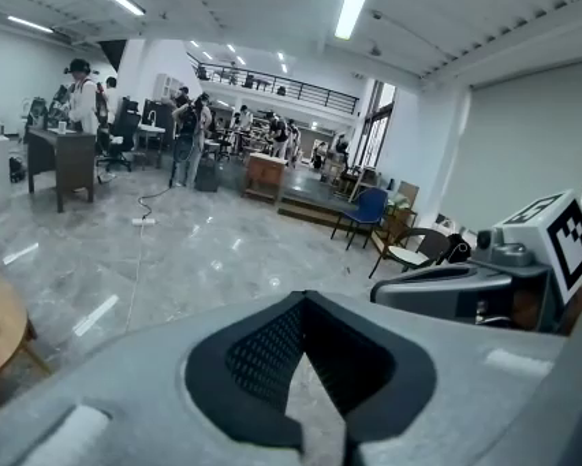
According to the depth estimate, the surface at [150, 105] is 3.13 m from the camera.
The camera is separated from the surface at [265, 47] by 2.54 m.
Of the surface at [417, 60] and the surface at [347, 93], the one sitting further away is the surface at [347, 93].
